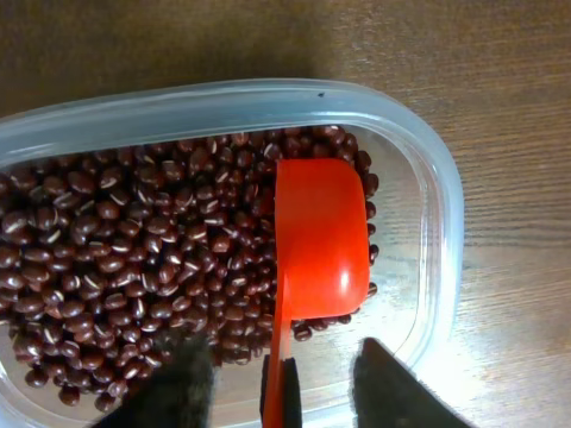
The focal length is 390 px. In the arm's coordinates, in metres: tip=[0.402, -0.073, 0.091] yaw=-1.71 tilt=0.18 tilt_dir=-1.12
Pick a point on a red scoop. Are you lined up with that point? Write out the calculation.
Red scoop: at (320, 243)
Going straight down, the gripper lands at: (258, 219)
Error right in the picture ≈ 0.014 m
Error up in the picture ≈ 0.017 m, ignoring height (the point only appears below the landing spot because of the viewpoint)
Picture right, in the arm's axes = (cos(yaw), sin(yaw)) = (cos(-1.71), sin(-1.71)) = (-0.139, -0.990)
Picture up, in the arm's axes = (-sin(yaw), cos(yaw)) = (0.990, -0.139)
Move = error right × picture right + error up × picture up = 0.014 × (-0.139, -0.990) + 0.017 × (0.990, -0.139) = (0.015, -0.016) m
New position = tip + move = (0.402, -0.073) + (0.015, -0.016) = (0.417, -0.089) m
Distance to move = √(0.015² + (-0.016)²) = 0.022 m
Lined up (within 0.02 m)? 0.022 ≥ 0.02, so no
